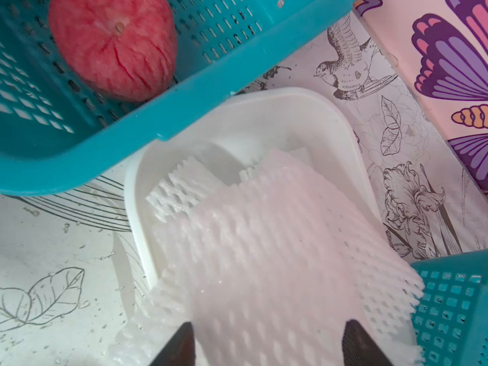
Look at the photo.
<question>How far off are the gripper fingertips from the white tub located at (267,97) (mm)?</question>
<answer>136 mm</answer>
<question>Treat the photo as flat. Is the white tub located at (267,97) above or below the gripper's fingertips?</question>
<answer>above</answer>
